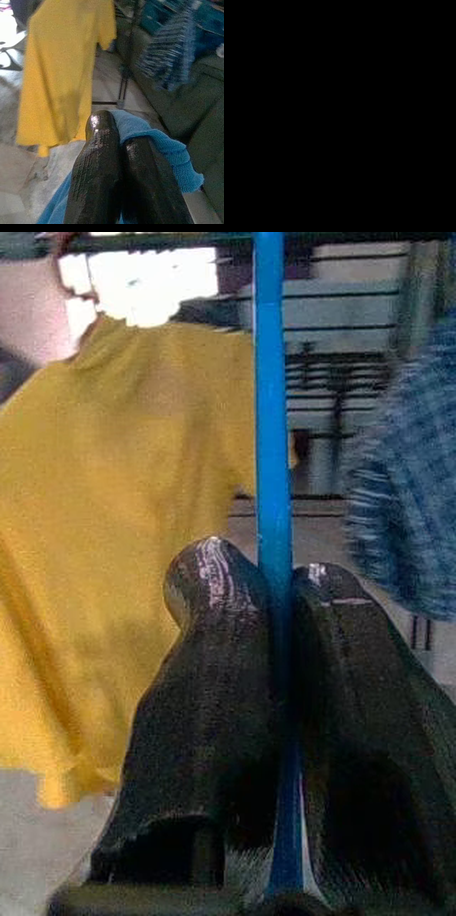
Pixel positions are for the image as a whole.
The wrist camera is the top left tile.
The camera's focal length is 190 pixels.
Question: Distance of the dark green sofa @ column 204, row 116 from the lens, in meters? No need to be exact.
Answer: 0.95 m

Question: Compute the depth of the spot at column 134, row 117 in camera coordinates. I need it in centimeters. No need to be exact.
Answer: 9 cm

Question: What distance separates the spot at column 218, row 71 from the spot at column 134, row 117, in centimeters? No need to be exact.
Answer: 94 cm

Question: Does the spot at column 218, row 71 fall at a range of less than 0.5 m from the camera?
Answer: No

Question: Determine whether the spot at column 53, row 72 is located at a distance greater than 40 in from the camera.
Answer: No

